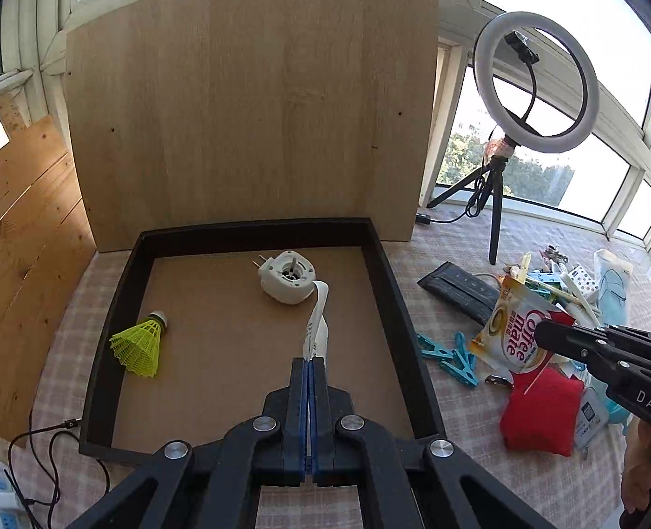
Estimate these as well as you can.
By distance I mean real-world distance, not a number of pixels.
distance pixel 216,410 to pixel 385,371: 19 cm
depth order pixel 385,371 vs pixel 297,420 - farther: pixel 385,371
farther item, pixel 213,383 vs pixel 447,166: pixel 447,166
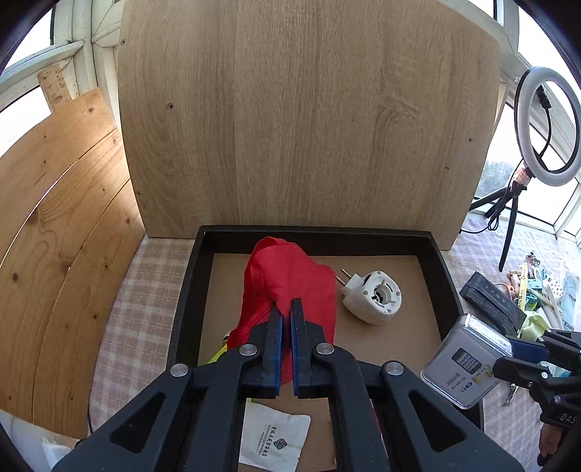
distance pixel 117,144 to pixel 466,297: 64 cm
